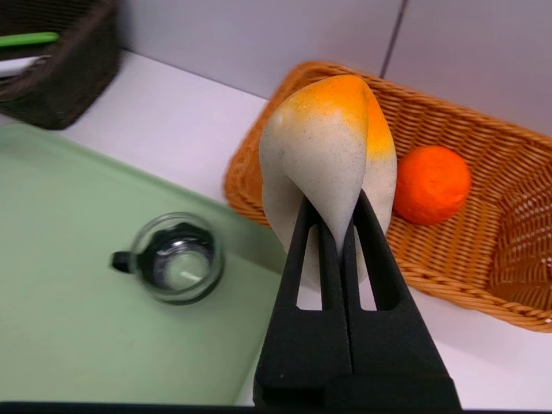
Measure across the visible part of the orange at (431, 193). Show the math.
Actual span ≈ 7.5 cm
Opposite edges: (428, 225), (438, 145)
Span in the image = √((438 - 428)² + (225 - 145)²) = 81 px
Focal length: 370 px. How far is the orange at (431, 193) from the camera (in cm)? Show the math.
Distance from the camera = focal length · actual span / span in the image = 370 · 7.5 / 81 = 34.3 cm
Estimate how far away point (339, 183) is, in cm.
10.2
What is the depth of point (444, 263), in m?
0.369
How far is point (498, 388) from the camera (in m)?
0.329
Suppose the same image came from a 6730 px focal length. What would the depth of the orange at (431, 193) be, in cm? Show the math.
Distance from the camera = focal length · actual span / span in the image = 6730 · 7.5 / 81 = 623.1 cm
